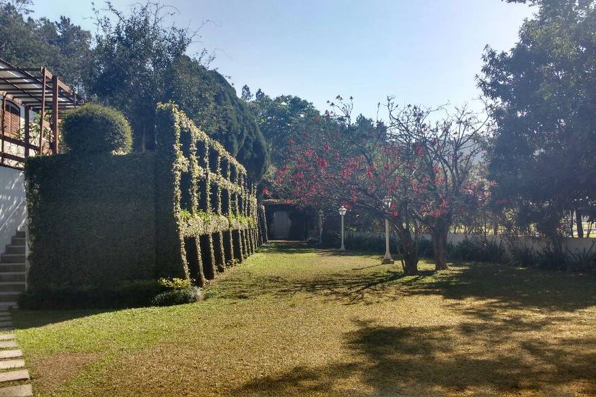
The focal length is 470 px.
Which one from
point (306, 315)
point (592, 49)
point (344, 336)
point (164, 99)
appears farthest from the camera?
point (164, 99)

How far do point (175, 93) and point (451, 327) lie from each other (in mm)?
14950

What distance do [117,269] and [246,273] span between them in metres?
5.85

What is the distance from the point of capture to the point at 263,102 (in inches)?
1921

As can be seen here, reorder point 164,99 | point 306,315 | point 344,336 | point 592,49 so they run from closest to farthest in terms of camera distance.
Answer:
point 344,336
point 306,315
point 592,49
point 164,99

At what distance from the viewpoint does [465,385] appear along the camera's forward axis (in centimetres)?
458

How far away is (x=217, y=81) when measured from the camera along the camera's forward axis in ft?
69.5

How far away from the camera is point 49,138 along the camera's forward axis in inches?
610

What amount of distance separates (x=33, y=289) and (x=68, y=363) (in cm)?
510

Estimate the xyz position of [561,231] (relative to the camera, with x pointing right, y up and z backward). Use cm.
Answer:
(963, -122, -1716)

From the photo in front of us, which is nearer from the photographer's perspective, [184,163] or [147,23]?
[184,163]

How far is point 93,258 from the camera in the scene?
10.2m

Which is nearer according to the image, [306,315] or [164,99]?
[306,315]

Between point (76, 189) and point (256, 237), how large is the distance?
19943mm

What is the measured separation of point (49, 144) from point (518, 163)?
16108 millimetres

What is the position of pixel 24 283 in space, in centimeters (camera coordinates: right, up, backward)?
(-605, -188, -1034)

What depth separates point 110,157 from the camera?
10453mm

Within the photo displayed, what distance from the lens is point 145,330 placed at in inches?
284

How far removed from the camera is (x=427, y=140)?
16.0m

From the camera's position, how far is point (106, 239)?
404 inches

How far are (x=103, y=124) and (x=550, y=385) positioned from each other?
31.0 feet

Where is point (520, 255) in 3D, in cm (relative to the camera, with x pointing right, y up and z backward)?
(880, -226, -1855)
